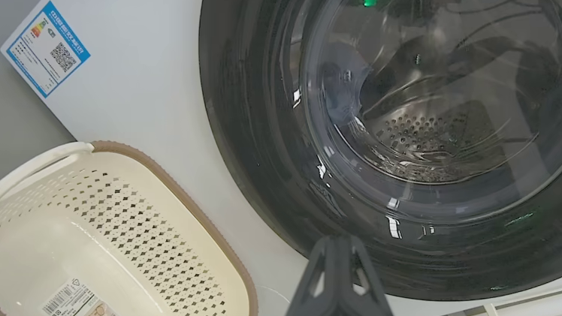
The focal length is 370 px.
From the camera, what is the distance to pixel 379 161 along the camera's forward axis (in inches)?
16.40

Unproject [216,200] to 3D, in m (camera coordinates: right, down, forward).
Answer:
(-0.080, 0.055, 0.477)

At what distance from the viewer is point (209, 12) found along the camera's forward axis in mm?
346

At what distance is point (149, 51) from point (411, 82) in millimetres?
271

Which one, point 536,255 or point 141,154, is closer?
point 536,255

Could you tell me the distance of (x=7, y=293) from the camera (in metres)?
0.395

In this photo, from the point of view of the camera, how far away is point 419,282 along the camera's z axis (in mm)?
393

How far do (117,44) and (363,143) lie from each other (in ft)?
0.915

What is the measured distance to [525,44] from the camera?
1.020ft

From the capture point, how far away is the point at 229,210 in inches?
18.83

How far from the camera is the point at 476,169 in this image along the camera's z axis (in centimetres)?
37.8

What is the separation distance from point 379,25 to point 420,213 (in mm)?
213

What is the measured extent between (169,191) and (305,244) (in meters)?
0.169

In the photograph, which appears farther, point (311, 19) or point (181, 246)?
point (181, 246)

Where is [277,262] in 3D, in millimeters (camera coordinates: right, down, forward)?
(-5, 142, 498)

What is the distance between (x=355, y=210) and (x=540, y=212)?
19.5cm

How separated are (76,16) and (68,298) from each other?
0.303 meters

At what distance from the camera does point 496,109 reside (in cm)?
34.8

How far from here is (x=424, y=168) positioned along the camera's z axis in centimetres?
40.3

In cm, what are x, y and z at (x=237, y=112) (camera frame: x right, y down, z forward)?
(-4.2, -4.5, 38.2)
